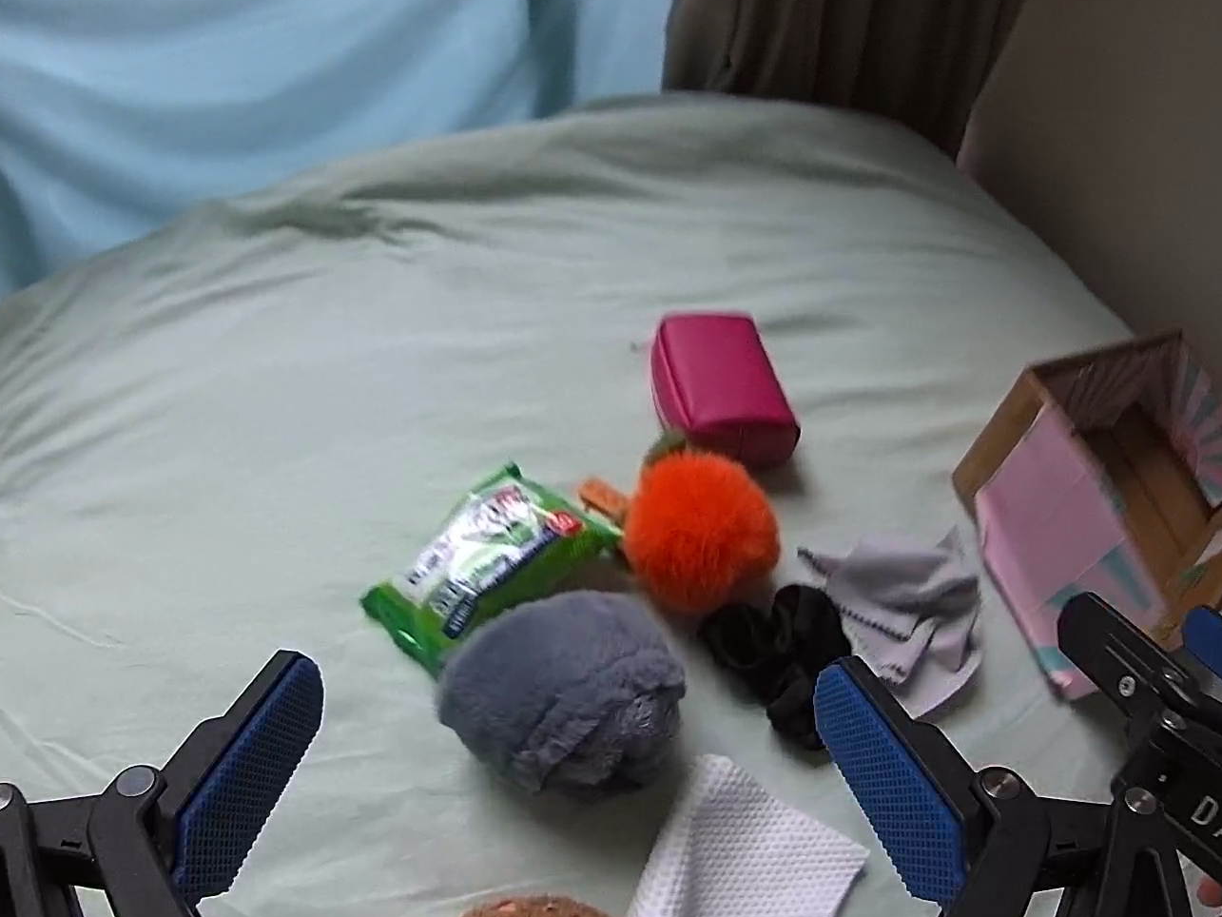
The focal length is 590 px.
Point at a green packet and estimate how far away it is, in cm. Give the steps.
Pixel: (510, 538)
Opposite edges: (388, 630), (566, 499)
Apparent size = sqrt((566 - 388)^2 + (630 - 499)^2) = 221 px
Physical size ≈ 10.5 cm
Distance from the camera = focal length * physical size / apparent size = 590 * 10.5 / 221 = 28.0 cm
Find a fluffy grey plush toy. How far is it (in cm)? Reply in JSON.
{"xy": [562, 692], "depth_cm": 18.1}
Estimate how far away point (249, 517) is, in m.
0.298
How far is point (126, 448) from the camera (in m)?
0.325
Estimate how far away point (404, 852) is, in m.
0.208
